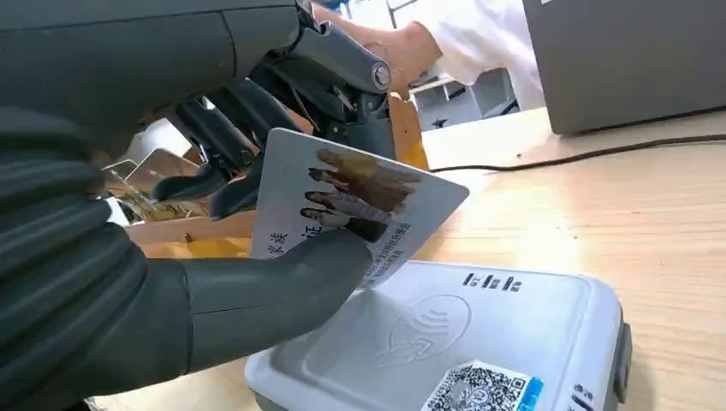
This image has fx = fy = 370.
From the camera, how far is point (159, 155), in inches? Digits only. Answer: 6.6
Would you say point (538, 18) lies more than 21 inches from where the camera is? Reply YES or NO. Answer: NO
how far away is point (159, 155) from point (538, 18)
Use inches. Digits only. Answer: 11.9
